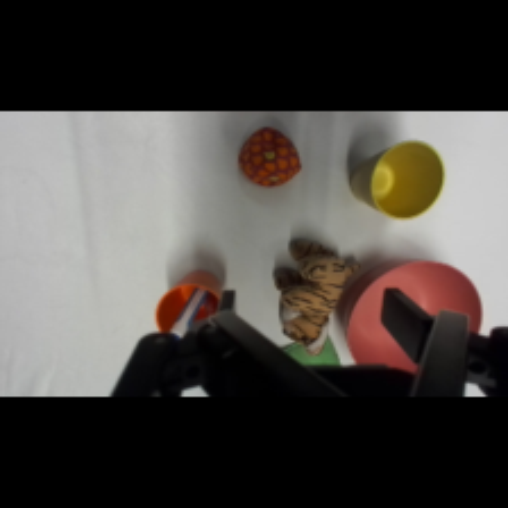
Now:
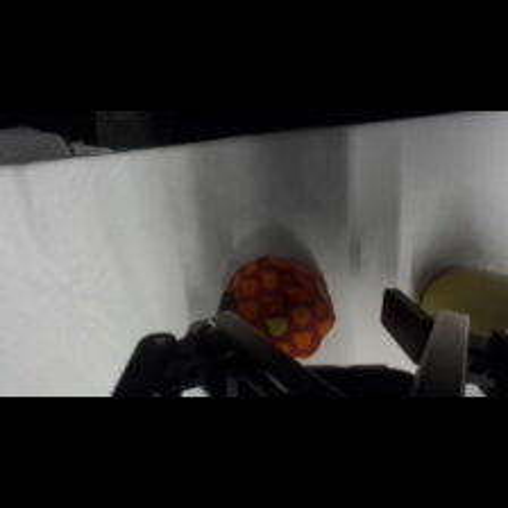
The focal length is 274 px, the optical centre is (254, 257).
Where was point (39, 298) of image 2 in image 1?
[127, 146]
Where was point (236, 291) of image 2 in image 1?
[248, 142]
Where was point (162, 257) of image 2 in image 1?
[204, 129]
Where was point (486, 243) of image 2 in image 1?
[389, 146]
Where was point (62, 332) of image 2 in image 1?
[137, 171]
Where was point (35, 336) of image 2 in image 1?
[119, 171]
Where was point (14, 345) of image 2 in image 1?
[106, 176]
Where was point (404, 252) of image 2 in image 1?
[343, 145]
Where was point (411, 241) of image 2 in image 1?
[347, 139]
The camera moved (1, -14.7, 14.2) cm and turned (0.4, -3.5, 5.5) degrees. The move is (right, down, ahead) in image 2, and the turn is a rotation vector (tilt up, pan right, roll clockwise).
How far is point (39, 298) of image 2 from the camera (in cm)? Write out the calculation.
Match in image 1: (127, 146)
Lens distortion: small
Without the rotation = (127, 146) rotated by (-0.4, 3.5, -5.5) degrees = (138, 163)
Shift in y = 163 - 298 = -135 px
Pixels from centre = 163 - 257 = -94 px
Depth = (focal length * move down - pixels from centre * move ahead) / shift = (274 * (-14.7) - (-94) * 14.2) / (-135) = (-4027.8 - (-1334.8)) / (-135) = -2693 / (-135) = 19.9 cm
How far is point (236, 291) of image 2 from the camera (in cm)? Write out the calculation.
Match in image 1: (248, 142)
Lens distortion: small
Without the rotation = (248, 142) rotated by (-0.4, 3.5, -5.5) degrees = (254, 145)
Shift in y = 145 - 291 = -146 px
Pixels from centre = 145 - 257 = -112 px
Depth = (focal length * move down - pixels from centre * move ahead) / shift = (274 * (-14.7) - (-112) * 14.2) / (-146) = (-4027.8 - (-1590.4)) / (-146) = -2437.4 / (-146) = 16.7 cm
